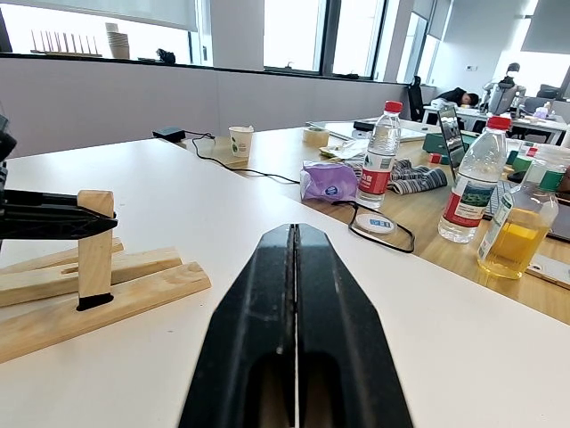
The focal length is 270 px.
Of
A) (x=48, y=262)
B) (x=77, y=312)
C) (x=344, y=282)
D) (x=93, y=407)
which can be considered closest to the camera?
(x=344, y=282)

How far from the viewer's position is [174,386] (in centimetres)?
23.5

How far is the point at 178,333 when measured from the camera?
0.28m

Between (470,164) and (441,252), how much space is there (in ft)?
0.52

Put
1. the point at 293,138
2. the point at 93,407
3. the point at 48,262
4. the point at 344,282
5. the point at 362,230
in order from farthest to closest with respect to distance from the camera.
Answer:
the point at 293,138
the point at 362,230
the point at 48,262
the point at 93,407
the point at 344,282

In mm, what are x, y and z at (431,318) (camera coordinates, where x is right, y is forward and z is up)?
(166, 325, -118)

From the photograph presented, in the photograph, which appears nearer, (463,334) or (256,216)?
(463,334)

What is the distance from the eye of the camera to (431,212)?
2.047 feet

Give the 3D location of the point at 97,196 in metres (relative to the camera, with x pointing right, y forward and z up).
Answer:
(-0.175, 0.244, 0.021)

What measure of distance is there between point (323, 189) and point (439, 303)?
1.066 ft

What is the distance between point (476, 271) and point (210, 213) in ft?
1.52

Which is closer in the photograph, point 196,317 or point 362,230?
point 196,317

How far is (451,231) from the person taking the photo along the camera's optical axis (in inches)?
19.96

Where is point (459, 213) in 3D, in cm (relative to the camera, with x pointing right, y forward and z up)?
(29.8, 48.8, 1.2)

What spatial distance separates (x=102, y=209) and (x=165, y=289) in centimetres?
11.4

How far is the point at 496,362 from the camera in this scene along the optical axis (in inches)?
10.96

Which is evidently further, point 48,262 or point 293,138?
point 293,138

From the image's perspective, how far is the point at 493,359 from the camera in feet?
0.92

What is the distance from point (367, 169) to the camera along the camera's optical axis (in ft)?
1.90

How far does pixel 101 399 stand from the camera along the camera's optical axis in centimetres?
22.1

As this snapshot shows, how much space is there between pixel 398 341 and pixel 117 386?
0.890 feet

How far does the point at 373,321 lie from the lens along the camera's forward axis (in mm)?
61
